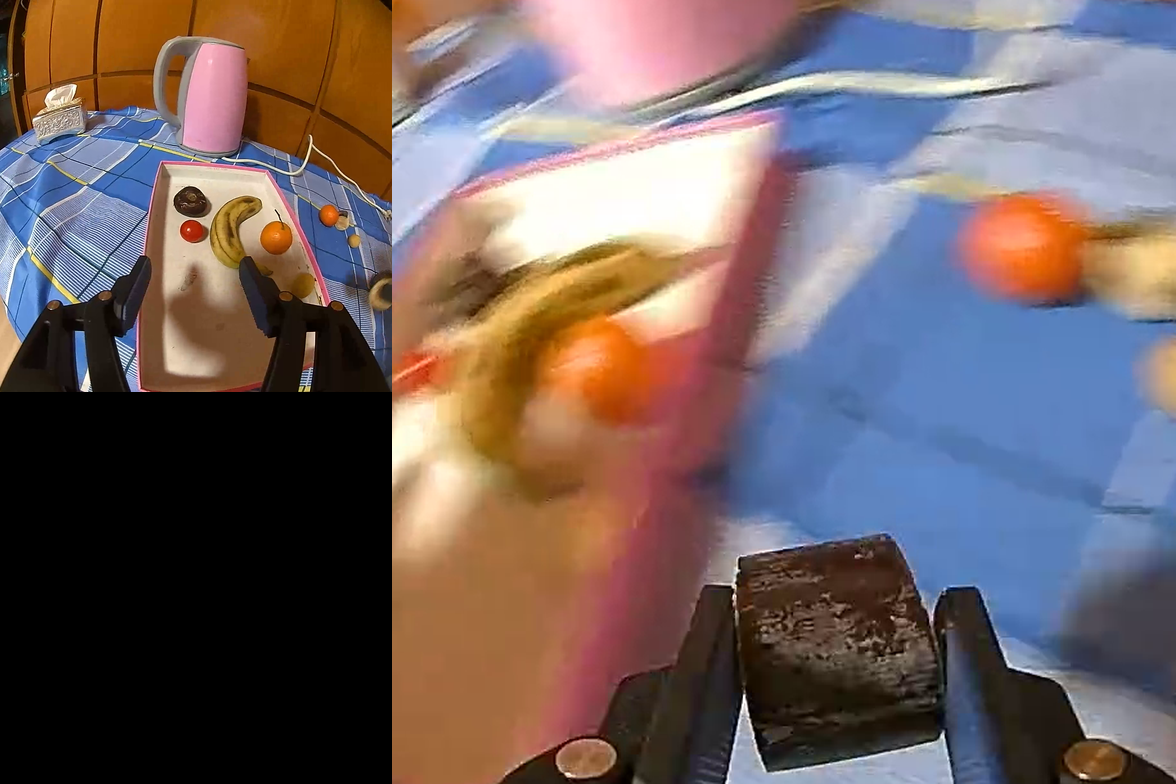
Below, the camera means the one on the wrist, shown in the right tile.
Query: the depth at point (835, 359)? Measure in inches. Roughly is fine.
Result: 11 inches.
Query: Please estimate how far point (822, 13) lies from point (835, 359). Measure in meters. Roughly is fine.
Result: 0.29 meters.
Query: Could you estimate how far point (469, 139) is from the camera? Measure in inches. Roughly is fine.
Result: 21 inches.
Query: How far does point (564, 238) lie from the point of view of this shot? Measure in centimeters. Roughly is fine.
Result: 38 centimeters.
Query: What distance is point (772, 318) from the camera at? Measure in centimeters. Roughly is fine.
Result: 29 centimeters.
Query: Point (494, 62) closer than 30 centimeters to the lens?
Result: No.
